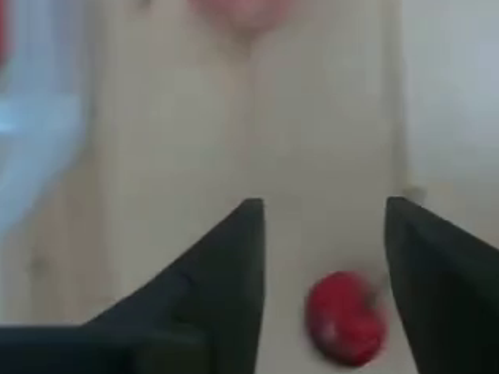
[request] Compared with panning left, does panning the camera right carry more or less chance of the small red fruit @ x=344, y=320 blocking the middle of the view?
[reply] more
[request] Where should a text box go to avoid covering the small red fruit @ x=344, y=320, left or right?
[reply] left
